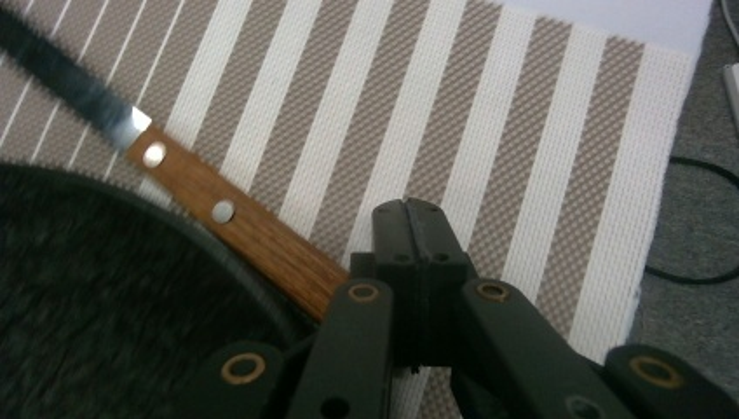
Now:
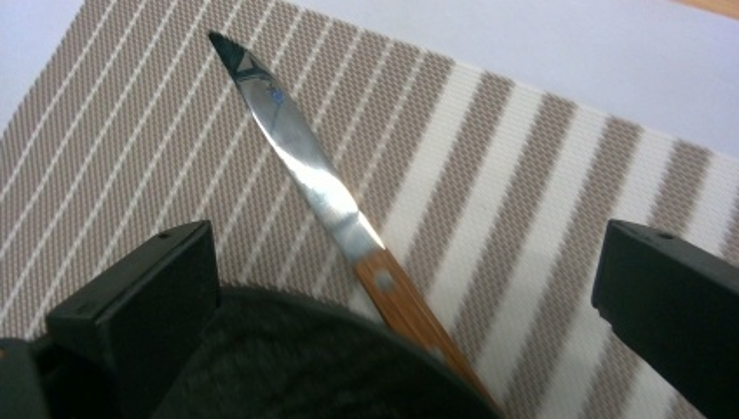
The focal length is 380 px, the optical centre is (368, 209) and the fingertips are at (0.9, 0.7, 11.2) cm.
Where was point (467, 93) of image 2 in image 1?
out of view
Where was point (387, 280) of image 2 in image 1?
[158, 155]
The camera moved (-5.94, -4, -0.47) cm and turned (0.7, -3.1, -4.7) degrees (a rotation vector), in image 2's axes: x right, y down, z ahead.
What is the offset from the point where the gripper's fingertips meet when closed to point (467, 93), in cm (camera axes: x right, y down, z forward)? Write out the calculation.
Same point in image 1: out of view, so can't triangulate
Depth: about 13.5 cm
Right of the camera = (x - centre x) * depth / focal length = (467 - 368) * 13.5 / 380 = 3.5 cm
Down from the camera = (y - centre y) * depth / focal length = (93 - 209) * 13.5 / 380 = -4.1 cm
From the fingertips = (right, down, depth) - fingertips = (3.5, -4.1, 13.5) - (0.9, 0.7, 11.2) = (2.6, -4.8, 2.3) cm
Between the fingers? no
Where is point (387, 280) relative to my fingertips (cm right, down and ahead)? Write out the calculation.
Same point in image 1: (158, 155)
Lens distortion: small
With the camera's turn undone = (158, 155) rotated by (-0.7, 3.1, 4.7) degrees = (189, 145)
Shift in x = 189 - 387 = -198 px
Pixels from centre = 189 - 368 = -179 px
Depth = (focal length * move right - pixels from centre * move ahead) / shift = (380 * (-5.94) - (-179) * (-0.47)) / (-198) = (-2257.2 - 84.13) / (-198) = -2341.33 / (-198) = 11.8 cm
Right of the camera = (x - centre x) * depth / focal length = (387 - 368) * 11.8 / 380 = 0.6 cm
Down from the camera = (y - centre y) * depth / focal length = (280 - 209) * 11.8 / 380 = 2.2 cm
From the fingertips = (right, down, depth) - fingertips = (0.6, 2.2, 11.8) - (0.9, 0.7, 11.2) = (-0.3, 1.5, 0.6) cm
Between the fingers? maybe
